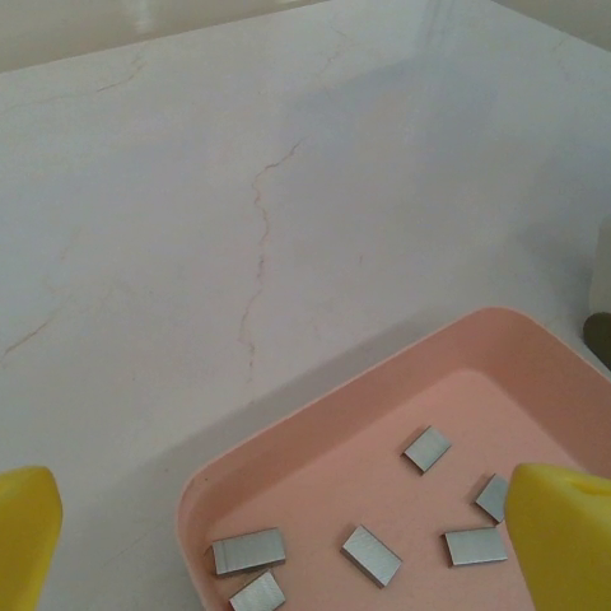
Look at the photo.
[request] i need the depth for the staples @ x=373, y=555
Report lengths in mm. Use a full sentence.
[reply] The distance from the camera to the staples @ x=373, y=555 is 193 mm.
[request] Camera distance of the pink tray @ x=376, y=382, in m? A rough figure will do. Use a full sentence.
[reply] The z-distance from the camera to the pink tray @ x=376, y=382 is 0.21 m.
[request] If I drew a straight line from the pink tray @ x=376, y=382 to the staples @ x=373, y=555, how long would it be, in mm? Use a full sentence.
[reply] The straight-line distance between the pink tray @ x=376, y=382 and the staples @ x=373, y=555 is 67 mm.
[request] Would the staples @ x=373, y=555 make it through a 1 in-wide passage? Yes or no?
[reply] yes
